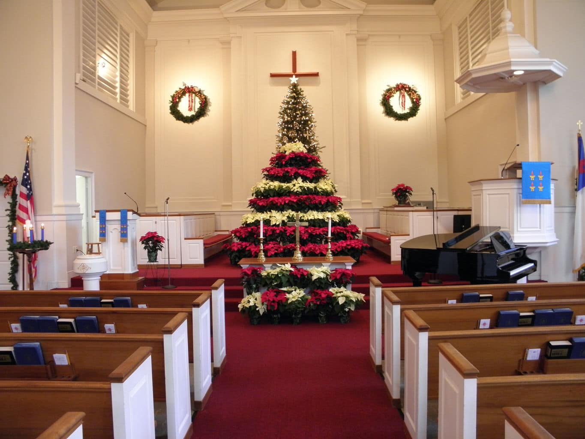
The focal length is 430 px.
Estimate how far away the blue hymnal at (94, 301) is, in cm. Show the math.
Edges: (84, 302), (101, 302)
True size ≈ 14.8 cm
Size in the image = 101 − 84 = 17 px
Distance = focal length × true size ÷ size in the image = 430 × 14.8 ÷ 17 = 374.4 cm
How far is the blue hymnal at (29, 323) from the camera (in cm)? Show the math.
Edges: (20, 324), (38, 324)
True size ≈ 13.4 cm
Size in the image = 38 − 20 = 18 px
Distance = focal length × true size ÷ size in the image = 430 × 13.4 ÷ 18 = 320.1 cm
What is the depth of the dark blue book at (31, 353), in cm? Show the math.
Edges: (13, 354), (43, 354)
True size ≈ 17.1 cm
Size in the image = 43 − 13 = 30 px
Distance = focal length × true size ÷ size in the image = 430 × 17.1 ÷ 30 = 245.1 cm
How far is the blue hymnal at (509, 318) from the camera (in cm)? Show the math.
Edges: (497, 319), (519, 319)
True size ≈ 15.8 cm
Size in the image = 519 − 497 = 22 px
Distance = focal length × true size ÷ size in the image = 430 × 15.8 ÷ 22 = 308.8 cm
